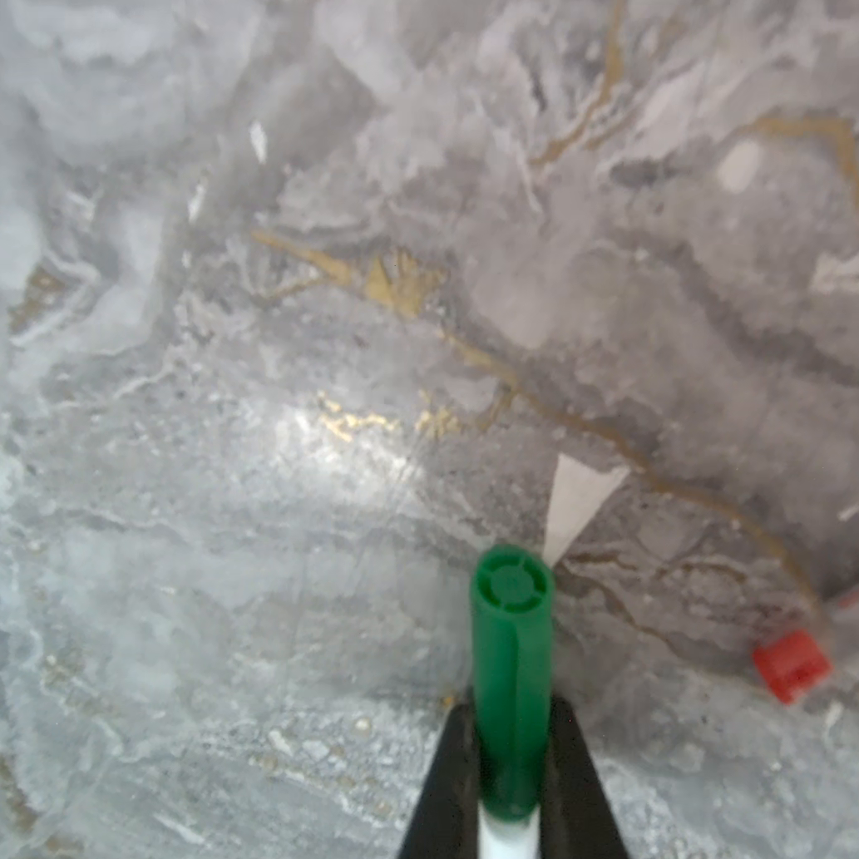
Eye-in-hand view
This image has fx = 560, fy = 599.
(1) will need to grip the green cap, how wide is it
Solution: around 0.4 inches
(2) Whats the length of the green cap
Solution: around 1.6 inches
